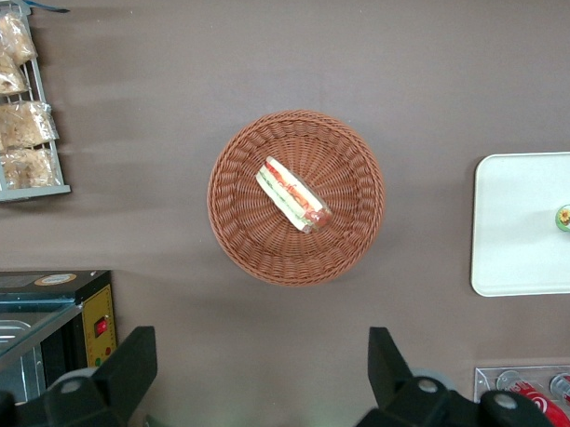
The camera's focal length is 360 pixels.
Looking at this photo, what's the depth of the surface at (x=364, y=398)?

26.9 in

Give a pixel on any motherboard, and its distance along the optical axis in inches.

I can't spot any motherboard.

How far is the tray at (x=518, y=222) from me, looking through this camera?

25.0 in

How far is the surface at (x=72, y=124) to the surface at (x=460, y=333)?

31.0 in

